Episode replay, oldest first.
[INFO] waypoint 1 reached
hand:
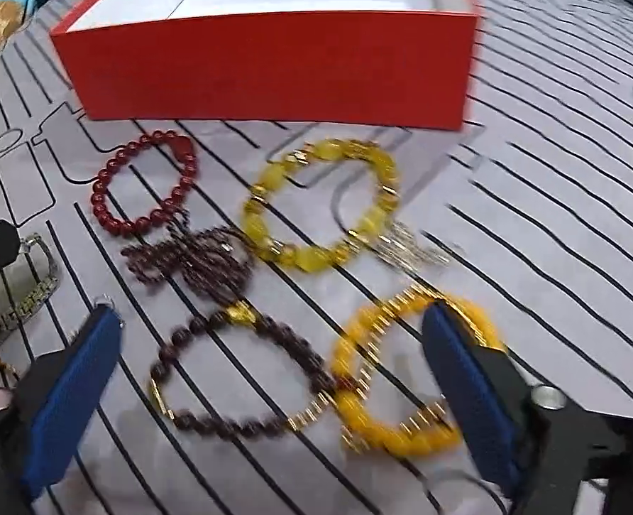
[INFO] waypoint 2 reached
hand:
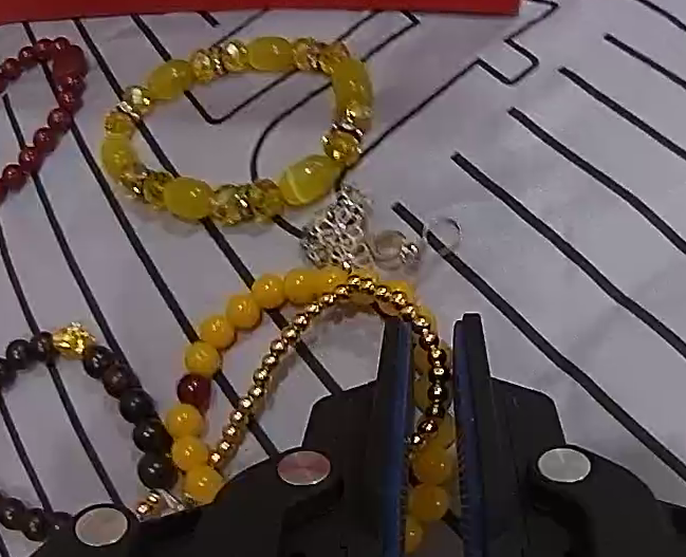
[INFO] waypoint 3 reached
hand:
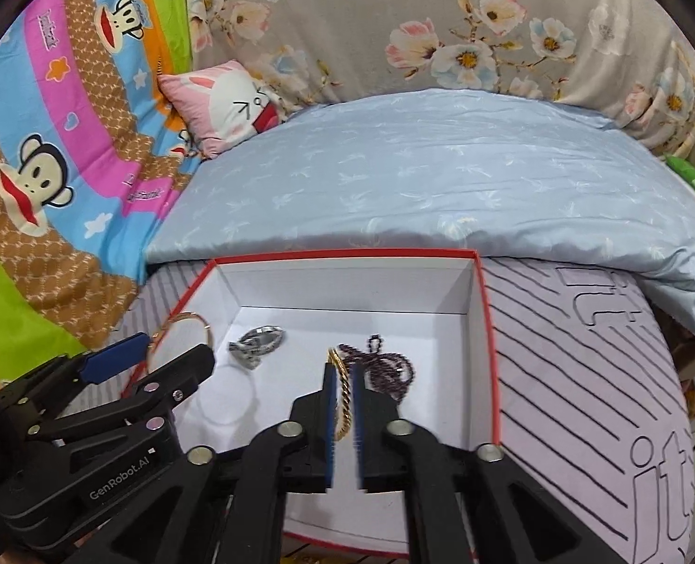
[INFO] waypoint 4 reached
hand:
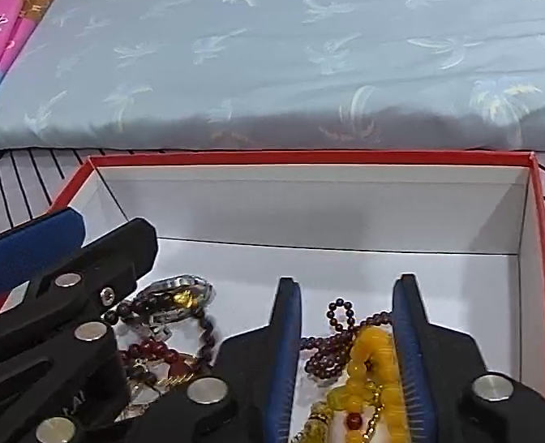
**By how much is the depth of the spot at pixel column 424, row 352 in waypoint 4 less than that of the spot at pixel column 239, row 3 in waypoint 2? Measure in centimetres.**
10.3 cm

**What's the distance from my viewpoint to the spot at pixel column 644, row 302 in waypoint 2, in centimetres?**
12.5 cm

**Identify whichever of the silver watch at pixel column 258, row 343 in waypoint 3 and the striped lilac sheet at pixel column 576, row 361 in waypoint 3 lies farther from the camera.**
the silver watch

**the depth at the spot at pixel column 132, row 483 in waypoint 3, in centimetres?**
5.6 cm

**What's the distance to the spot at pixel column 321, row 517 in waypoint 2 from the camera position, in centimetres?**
7.9 cm

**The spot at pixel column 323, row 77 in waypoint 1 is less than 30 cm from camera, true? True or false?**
true

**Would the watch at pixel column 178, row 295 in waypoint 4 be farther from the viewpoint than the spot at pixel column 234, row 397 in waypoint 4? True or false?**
true

